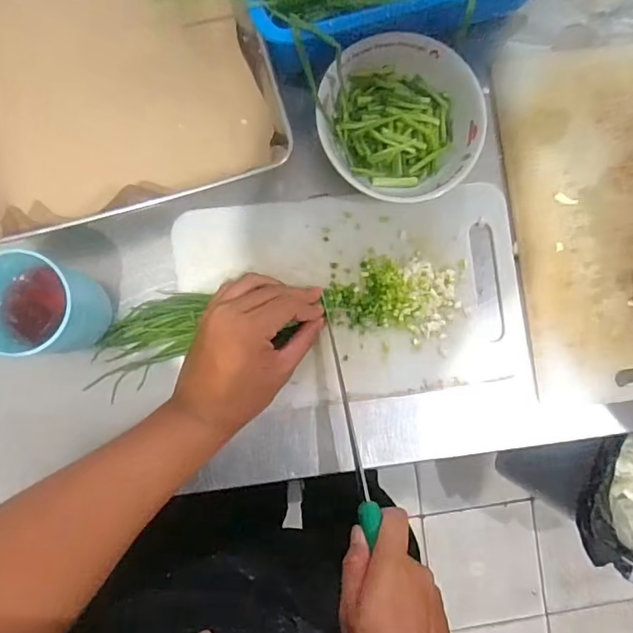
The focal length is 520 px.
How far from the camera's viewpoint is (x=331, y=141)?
469 millimetres

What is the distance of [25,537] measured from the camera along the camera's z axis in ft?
1.032

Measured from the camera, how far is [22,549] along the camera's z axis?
0.310 metres

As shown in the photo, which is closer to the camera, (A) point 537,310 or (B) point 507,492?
(A) point 537,310

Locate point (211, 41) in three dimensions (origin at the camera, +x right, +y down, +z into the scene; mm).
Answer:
(-99, -260, 495)

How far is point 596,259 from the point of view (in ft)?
1.679

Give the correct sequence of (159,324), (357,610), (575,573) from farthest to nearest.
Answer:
(575,573), (159,324), (357,610)

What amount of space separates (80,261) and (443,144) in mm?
376

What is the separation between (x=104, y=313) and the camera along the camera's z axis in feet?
1.569

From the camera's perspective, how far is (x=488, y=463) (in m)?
1.377

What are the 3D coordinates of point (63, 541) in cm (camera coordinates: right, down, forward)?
(-15.7, 14.0, 32.5)

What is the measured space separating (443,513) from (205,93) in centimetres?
124.6

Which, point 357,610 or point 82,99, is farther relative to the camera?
point 82,99

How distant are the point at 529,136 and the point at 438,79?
10.9cm

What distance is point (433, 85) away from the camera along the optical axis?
0.487 m

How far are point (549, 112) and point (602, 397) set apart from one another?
285 mm

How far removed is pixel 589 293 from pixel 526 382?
10.6cm

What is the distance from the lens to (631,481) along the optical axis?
1009mm

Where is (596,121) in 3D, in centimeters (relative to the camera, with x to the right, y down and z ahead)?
(27.5, -19.2, 51.6)

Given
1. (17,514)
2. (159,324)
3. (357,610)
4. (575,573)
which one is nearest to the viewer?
(17,514)

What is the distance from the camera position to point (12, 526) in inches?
12.46

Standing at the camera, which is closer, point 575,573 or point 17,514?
point 17,514

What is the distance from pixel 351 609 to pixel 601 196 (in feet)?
1.448
